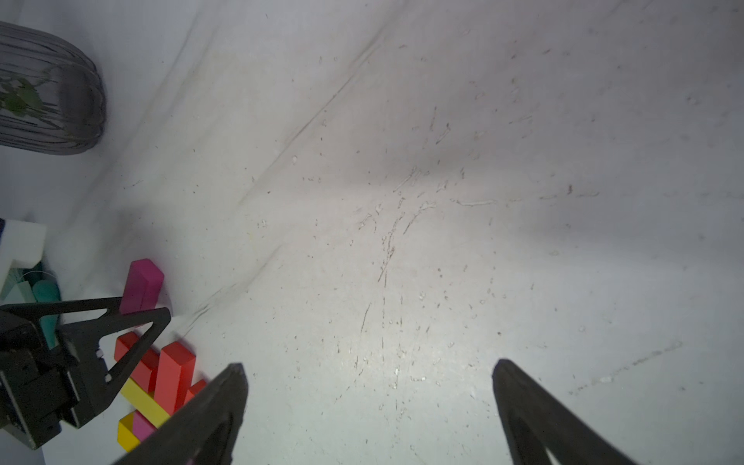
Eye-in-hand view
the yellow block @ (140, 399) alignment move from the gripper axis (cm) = left 23.9 and down 18.5
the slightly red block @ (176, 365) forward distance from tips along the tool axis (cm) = 10.0
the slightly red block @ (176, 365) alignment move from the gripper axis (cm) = left 17.9 and down 12.8
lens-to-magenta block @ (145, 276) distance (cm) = 25.0
